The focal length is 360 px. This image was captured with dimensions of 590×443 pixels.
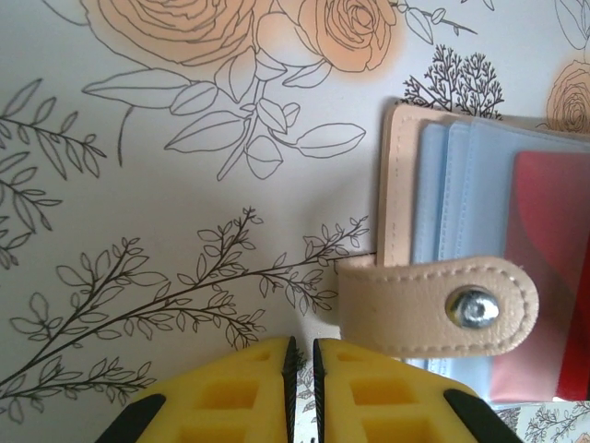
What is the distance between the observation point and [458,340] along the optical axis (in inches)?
3.05

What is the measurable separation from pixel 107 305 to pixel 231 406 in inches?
1.31

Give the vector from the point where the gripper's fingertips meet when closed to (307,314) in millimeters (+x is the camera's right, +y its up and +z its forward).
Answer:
(1, 10, 2)

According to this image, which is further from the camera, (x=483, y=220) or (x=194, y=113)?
(x=483, y=220)

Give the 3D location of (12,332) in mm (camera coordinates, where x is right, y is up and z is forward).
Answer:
(-54, -21, 67)

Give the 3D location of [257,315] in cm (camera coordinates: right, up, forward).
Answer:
(-1.0, -2.3, 8.9)

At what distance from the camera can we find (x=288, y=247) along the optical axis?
0.09 meters

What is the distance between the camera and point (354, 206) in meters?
0.10

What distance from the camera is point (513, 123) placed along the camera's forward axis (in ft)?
0.40

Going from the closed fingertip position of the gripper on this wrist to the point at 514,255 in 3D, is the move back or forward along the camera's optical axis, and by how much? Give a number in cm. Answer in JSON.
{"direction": "forward", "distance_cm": 2.2}

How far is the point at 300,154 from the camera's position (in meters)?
0.09

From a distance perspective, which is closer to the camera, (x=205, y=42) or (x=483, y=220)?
(x=205, y=42)

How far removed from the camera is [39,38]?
0.06 metres

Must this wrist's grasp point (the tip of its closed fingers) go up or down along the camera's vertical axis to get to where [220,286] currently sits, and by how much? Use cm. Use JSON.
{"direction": "up", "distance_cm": 1.9}

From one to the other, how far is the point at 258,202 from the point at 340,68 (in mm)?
40

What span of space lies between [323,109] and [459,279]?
0.166ft

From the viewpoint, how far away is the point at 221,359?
77 mm

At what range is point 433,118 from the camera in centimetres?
9.9

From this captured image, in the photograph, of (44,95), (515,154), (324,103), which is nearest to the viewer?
(44,95)

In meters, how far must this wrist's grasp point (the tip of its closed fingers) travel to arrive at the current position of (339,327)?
0.01

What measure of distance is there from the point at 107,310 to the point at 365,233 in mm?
66

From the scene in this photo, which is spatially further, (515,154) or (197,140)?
(515,154)

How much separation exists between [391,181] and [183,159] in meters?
0.05

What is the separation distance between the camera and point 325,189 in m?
0.09

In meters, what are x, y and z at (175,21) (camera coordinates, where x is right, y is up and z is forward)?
(-0.025, 0.040, 0.072)

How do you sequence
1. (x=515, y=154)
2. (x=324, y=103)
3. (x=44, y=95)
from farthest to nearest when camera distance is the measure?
1. (x=515, y=154)
2. (x=324, y=103)
3. (x=44, y=95)

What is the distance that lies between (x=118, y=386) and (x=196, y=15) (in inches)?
3.15
